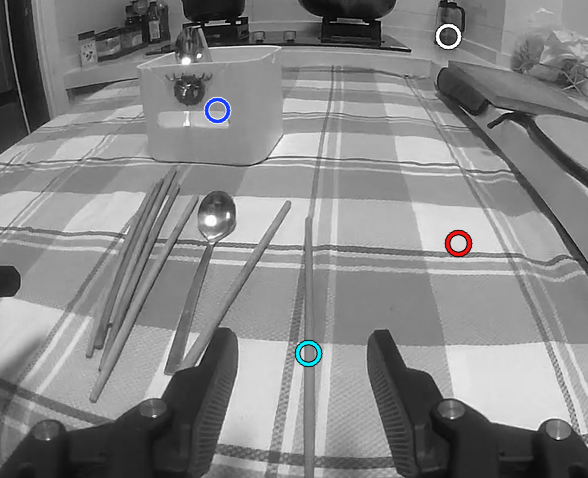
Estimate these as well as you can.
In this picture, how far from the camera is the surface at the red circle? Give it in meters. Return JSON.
{"result_m": 0.299}

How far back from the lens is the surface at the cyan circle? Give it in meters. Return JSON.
{"result_m": 0.216}

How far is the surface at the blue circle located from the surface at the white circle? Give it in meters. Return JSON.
{"result_m": 1.116}

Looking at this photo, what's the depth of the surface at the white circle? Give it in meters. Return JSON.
{"result_m": 1.101}

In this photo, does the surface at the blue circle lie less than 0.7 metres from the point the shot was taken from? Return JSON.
{"result": true}

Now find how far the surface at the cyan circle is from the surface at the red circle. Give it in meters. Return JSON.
{"result_m": 0.170}

